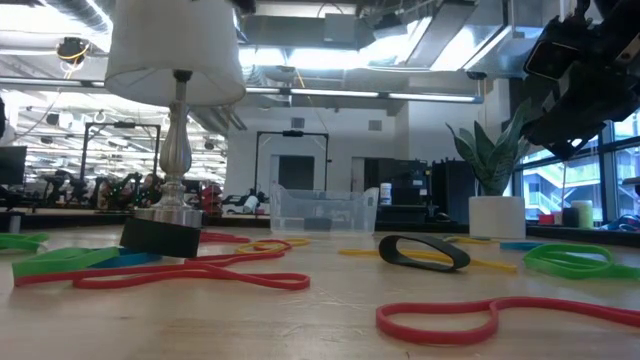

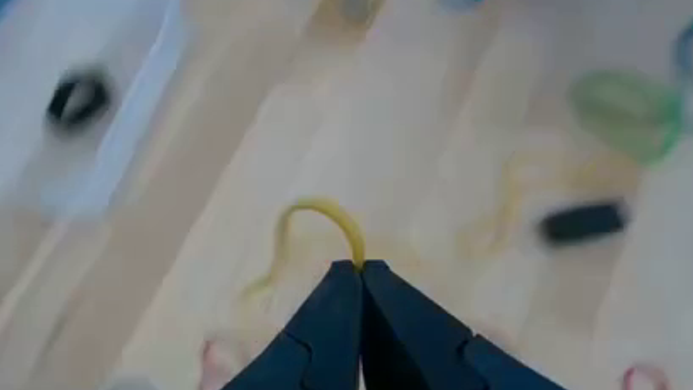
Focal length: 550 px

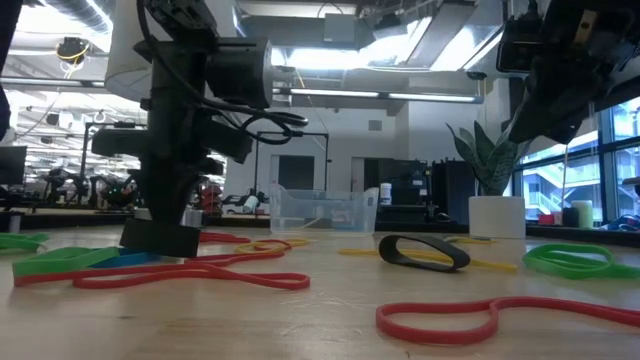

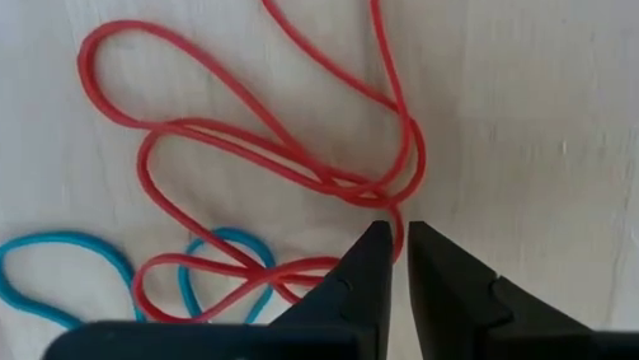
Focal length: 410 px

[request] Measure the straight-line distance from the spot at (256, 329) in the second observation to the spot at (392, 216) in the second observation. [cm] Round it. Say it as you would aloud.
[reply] thirteen centimetres
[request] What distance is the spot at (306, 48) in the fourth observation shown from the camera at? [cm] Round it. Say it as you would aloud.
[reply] ten centimetres
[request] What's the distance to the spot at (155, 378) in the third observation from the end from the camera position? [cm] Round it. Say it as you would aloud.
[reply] thirty-six centimetres
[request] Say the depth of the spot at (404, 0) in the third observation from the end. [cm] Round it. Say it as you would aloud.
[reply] forty-six centimetres
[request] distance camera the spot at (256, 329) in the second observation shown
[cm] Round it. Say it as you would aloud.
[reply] thirty-seven centimetres
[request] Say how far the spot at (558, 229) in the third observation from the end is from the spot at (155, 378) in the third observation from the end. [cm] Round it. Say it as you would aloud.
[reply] twenty-nine centimetres
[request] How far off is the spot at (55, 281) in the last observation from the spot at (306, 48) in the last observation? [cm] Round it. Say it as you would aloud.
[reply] ten centimetres
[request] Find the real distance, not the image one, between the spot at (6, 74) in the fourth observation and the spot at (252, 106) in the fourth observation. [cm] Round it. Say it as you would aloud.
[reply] six centimetres
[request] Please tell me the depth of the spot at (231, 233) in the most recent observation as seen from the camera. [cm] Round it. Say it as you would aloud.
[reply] twelve centimetres
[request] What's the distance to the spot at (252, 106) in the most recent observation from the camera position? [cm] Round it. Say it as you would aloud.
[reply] ten centimetres
